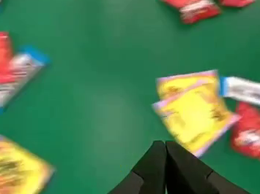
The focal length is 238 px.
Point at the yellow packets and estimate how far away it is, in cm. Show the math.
Pixel: (193, 111)
Endpoints: (180, 92), (215, 139)
Size in the image = sqrt((215 - 180)^2 + (139 - 92)^2) = 59 px
Physical size ≈ 7.5 cm
Depth = focal length * physical size / size in the image = 238 * 7.5 / 59 = 30.3 cm
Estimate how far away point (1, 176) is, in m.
0.24
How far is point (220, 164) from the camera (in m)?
0.30
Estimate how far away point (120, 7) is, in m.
0.35
